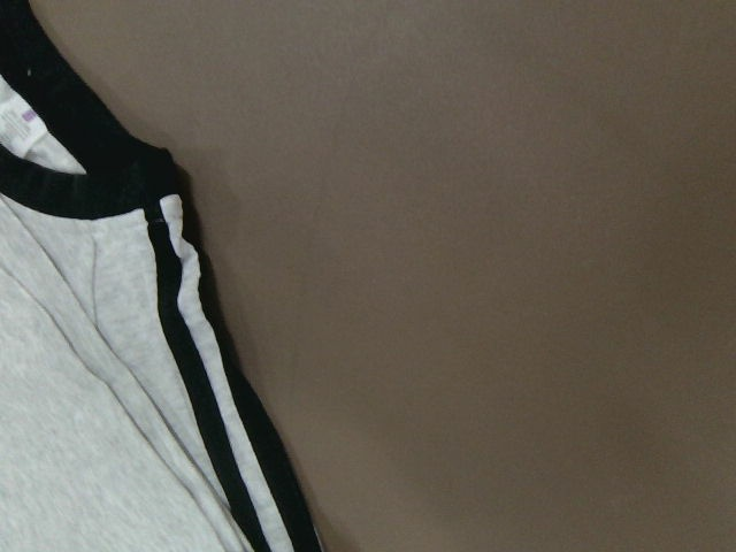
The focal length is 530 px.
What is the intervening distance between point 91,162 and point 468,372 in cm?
18.9

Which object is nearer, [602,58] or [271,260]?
[602,58]

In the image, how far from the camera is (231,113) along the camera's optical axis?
22.6 centimetres

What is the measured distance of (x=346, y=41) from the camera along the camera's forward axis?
0.700ft

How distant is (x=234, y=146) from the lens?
22.6 centimetres

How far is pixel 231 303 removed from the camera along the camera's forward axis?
228mm

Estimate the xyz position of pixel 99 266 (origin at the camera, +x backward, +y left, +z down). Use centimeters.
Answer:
(-23.9, 12.1, -0.4)

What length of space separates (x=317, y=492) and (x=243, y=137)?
0.498ft

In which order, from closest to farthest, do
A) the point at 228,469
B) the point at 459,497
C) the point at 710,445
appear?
the point at 710,445
the point at 459,497
the point at 228,469

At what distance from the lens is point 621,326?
0.624ft

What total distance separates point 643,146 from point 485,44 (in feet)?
0.224

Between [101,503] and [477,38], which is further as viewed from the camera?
[101,503]

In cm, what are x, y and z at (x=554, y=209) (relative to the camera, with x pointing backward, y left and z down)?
(-19.5, -6.8, -2.4)

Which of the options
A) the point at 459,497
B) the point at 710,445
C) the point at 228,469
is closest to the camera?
the point at 710,445

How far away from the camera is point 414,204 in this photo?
20.8cm

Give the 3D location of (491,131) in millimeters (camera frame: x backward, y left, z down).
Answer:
(-200, -46, -54)

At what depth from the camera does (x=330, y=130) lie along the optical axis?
0.215 meters

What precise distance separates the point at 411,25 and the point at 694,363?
16.2cm

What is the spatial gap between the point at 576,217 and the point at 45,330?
0.775 ft

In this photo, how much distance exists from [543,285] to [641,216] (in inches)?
1.62

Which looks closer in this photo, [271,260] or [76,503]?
[271,260]

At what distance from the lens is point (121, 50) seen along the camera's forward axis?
236 mm

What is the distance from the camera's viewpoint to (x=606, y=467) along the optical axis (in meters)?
0.192
